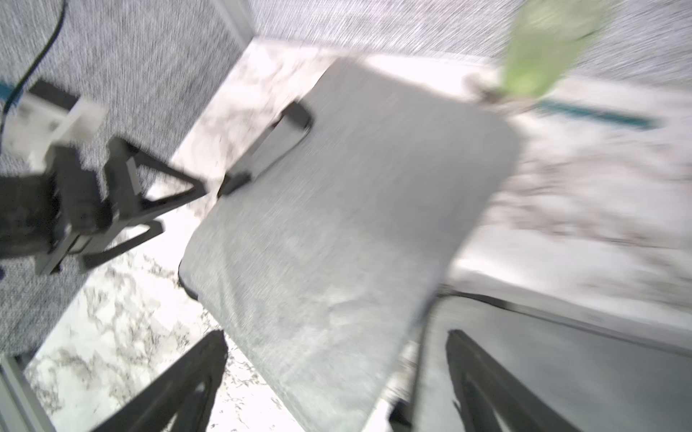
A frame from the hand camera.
Prompt: how far past the spot at (425, 410) is the spot at (78, 372), depth-wise
Response: Around 14.5 centimetres.

Prompt: Could you check if the spot at (129, 363) is closer to the camera than 62 centimetres?
Response: Yes.

Prompt: the depth at the spot at (484, 24)?
Response: Around 34.7 centimetres.

Prompt: What's the range from the camera to the spot at (274, 258)?
Response: Around 29.3 centimetres.

Prompt: In this picture, how far from the camera is the spot at (560, 121)?
Response: Around 31.9 centimetres.

Prompt: Work out how far the spot at (256, 297) is from the camera's viewpoint.
Response: Around 29.1 centimetres.

